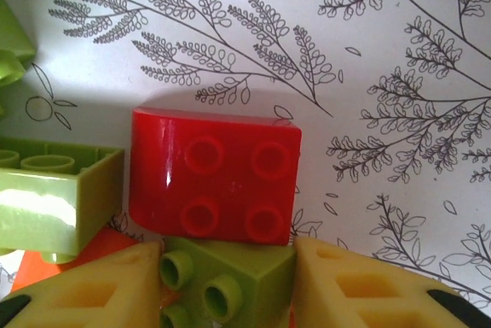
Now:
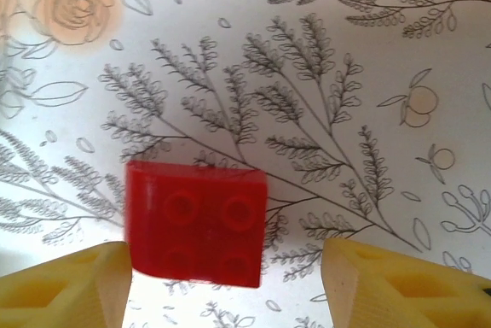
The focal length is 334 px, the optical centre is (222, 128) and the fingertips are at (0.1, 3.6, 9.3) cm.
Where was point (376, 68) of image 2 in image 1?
out of view
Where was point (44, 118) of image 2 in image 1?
out of view
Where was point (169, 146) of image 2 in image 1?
[380, 4]
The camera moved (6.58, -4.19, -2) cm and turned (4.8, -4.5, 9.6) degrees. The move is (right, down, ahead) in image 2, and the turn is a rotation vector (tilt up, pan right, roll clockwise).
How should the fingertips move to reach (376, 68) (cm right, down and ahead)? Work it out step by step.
Same point in image 1: out of view, so can't triangulate
Depth by eye ≈ 10.7 cm
Right of the camera = (x − centre x) × depth ÷ focal length = (376 − 222) × 10.7 ÷ 334 = 4.9 cm
Down from the camera = (y − centre y) × depth ÷ focal length = (68 − 128) × 10.7 ÷ 334 = -1.9 cm
From the fingertips = (right, down, depth) − fingertips = (4.9, -1.9, 10.7) − (0.1, 3.6, 9.3) = (4.8, -5.5, 1.4) cm
Between the fingers? no
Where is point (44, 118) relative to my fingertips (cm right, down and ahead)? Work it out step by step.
Same point in image 1: out of view, so can't triangulate
Depth by eye ≈ 11.8 cm
Right of the camera = (x − centre x) × depth ÷ focal length = (44 − 222) × 11.8 ÷ 334 = -6.3 cm
Down from the camera = (y − centre y) × depth ÷ focal length = (118 − 128) × 11.8 ÷ 334 = -0.4 cm
From the fingertips = (right, down, depth) − fingertips = (-6.3, -0.4, 11.8) − (0.1, 3.6, 9.3) = (-6.4, -4.0, 2.5) cm
Between the fingers? no
